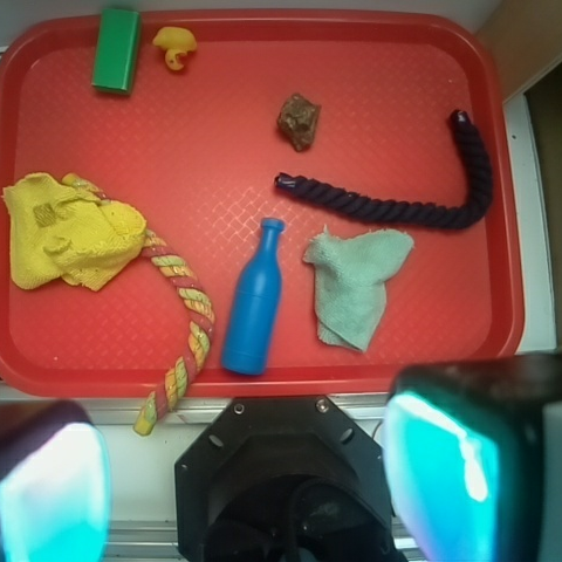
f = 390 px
What's the z-distance of the rock near (300, 121) from the camera? -> 300mm
gripper aperture needed for the rock near (300, 121)? -> 31mm
Based on this photo, what's the distance between the tray near (211, 130) and the rock near (300, 121)? -> 72mm
